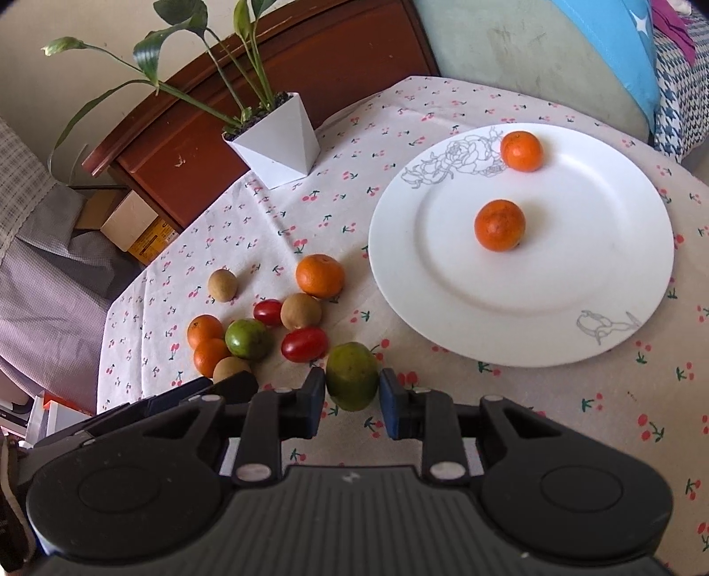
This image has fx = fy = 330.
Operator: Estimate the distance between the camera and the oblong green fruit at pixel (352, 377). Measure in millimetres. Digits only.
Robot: 139
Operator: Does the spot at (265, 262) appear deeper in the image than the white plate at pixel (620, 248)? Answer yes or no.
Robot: yes
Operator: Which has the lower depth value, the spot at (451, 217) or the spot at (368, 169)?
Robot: spot at (451, 217)
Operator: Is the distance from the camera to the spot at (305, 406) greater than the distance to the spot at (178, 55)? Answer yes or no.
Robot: no
